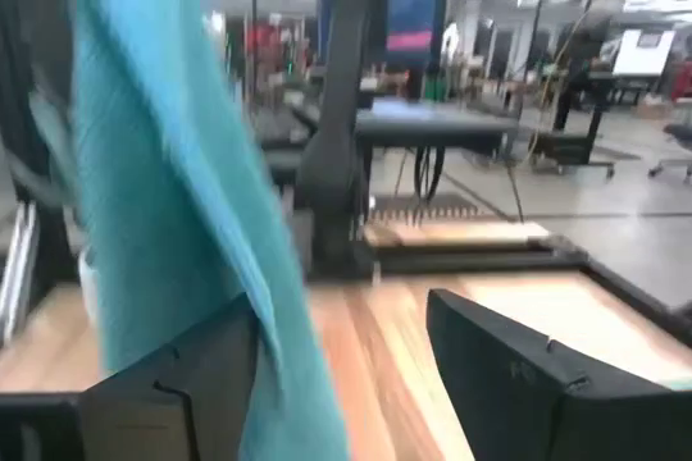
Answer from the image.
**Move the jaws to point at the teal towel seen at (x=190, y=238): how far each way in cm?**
The offset is 3.9 cm left and 1.8 cm up.

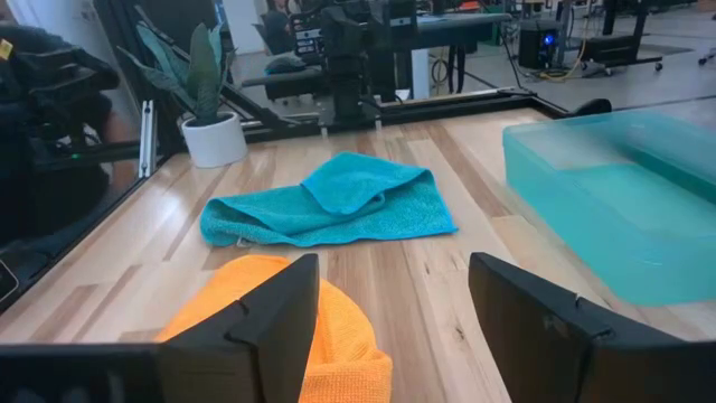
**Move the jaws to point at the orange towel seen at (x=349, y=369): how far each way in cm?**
The offset is 1.7 cm left and 11.1 cm down.

